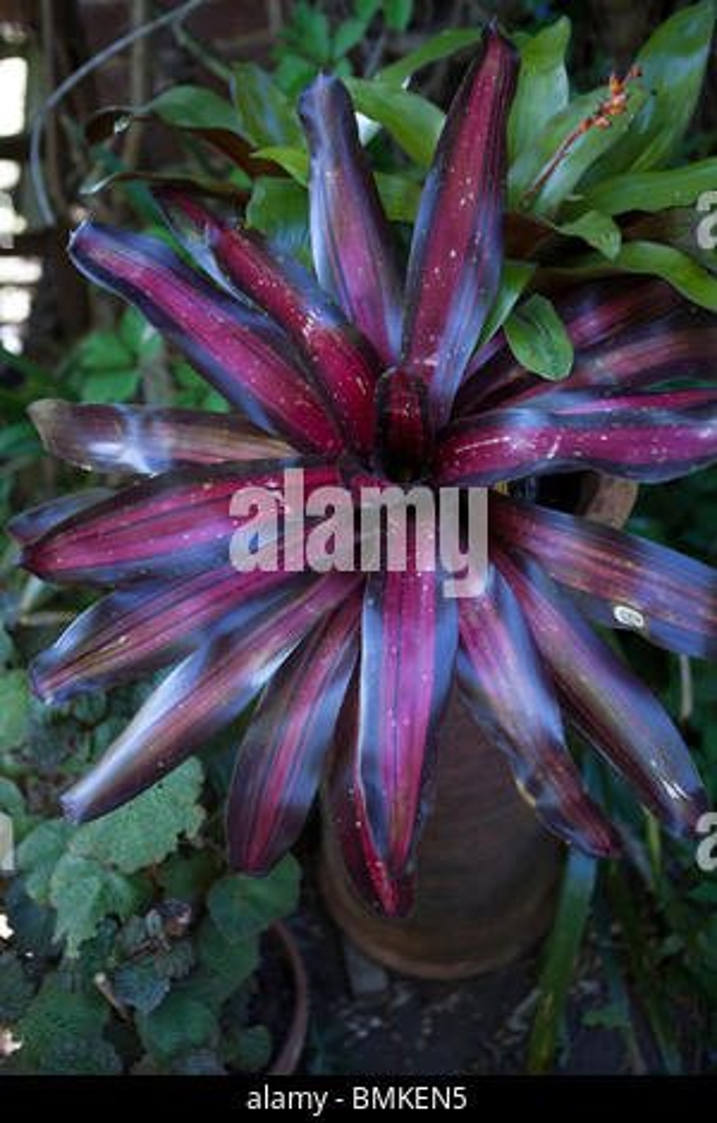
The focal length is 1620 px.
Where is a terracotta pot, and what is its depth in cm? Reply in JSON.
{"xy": [472, 847], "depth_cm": 128.3}
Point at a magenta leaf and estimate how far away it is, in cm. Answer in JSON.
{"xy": [460, 228], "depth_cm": 97.9}
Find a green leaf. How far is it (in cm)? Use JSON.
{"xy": [560, 959], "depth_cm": 125.1}
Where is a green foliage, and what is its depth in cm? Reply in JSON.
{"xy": [538, 338], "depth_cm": 98.9}
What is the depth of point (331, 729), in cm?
96.5
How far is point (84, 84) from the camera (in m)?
1.614
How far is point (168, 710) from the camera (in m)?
0.950
